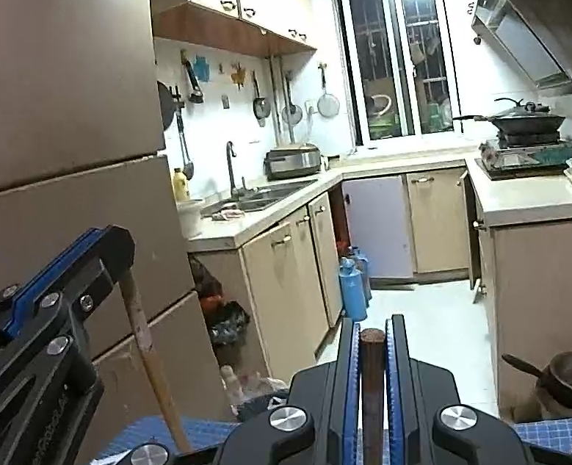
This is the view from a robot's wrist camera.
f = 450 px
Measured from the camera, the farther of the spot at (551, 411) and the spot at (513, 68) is the spot at (513, 68).
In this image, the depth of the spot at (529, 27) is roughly 1.52 metres.
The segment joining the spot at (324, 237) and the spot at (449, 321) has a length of 0.81 metres.
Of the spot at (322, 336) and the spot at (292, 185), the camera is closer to the spot at (322, 336).
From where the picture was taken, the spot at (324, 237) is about 2.38 metres away.
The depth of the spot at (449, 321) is 2.29 metres.
